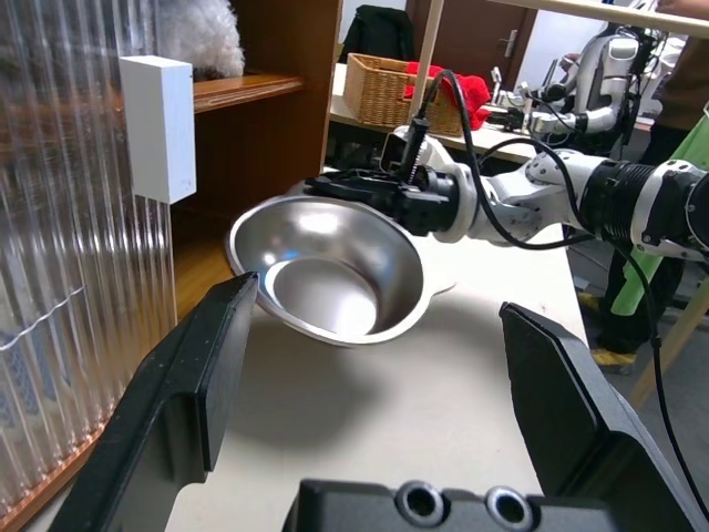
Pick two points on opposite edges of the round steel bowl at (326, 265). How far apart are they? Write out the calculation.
True size ≈ 13.8 cm
Endpoints: (237, 220), (422, 313)
Size in the image = √((422 - 237)² + (313 - 220)²) = 207 px
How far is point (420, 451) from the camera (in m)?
0.281
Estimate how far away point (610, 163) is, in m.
0.344
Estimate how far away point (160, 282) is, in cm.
23.5
